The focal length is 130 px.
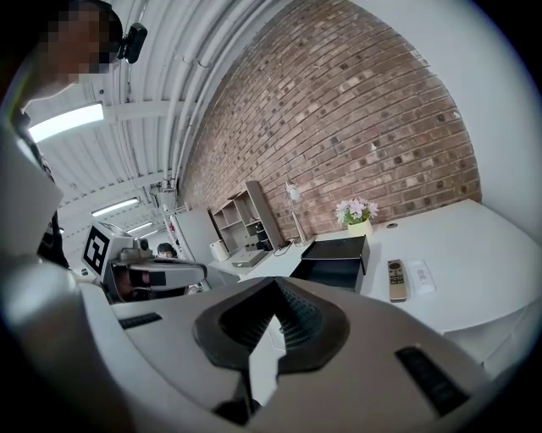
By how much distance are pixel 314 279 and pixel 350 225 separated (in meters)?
0.34

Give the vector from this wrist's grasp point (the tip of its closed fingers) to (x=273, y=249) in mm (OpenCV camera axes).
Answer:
(-2, 227, 946)

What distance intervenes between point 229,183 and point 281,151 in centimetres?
79.7

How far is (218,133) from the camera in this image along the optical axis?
1235 mm

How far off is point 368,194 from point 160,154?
10.843ft

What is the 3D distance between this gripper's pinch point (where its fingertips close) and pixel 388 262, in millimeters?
453

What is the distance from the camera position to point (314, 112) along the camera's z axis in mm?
616

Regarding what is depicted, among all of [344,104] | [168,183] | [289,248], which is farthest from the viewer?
[168,183]

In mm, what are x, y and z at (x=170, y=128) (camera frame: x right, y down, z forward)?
(-1321, -1121, 1175)

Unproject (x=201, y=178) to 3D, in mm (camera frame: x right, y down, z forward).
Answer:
(-1194, -619, 1884)

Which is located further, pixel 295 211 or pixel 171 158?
pixel 171 158

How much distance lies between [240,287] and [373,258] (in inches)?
20.26

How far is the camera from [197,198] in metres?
2.30

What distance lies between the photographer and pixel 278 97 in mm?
704

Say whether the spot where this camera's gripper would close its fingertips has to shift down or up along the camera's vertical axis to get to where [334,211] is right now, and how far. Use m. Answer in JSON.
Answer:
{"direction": "up", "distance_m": 0.083}

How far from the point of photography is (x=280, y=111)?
0.74m

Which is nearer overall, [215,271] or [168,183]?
[215,271]

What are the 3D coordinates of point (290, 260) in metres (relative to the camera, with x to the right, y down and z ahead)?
(0.091, 0.255, 0.709)

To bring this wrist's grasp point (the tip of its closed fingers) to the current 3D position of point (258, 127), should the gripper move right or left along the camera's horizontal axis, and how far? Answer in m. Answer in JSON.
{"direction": "left", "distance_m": 0.116}

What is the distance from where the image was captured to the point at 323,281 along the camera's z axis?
0.42 m

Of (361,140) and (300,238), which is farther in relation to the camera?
(300,238)

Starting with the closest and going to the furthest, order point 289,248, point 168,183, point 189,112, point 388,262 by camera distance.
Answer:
point 388,262 → point 289,248 → point 189,112 → point 168,183

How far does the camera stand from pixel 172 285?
0.13 m

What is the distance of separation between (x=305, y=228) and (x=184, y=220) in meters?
1.72

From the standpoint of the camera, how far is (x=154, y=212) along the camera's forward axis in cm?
355.2

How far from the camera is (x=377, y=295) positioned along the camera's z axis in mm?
255

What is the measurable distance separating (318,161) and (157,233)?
550.6 centimetres
